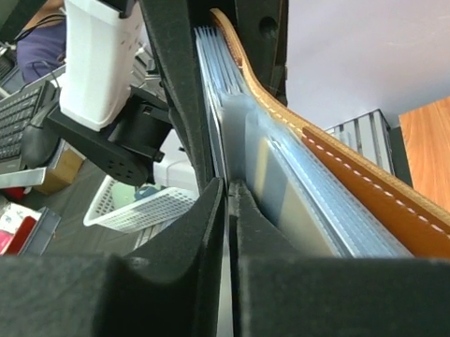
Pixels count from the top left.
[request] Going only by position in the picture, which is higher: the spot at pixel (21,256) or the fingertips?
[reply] In the picture, the fingertips appear higher than the spot at pixel (21,256).
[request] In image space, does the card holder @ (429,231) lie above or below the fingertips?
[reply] In the camera image, the card holder @ (429,231) is below the fingertips.
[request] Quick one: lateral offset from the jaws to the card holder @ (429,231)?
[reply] Should be 4.2 cm right.
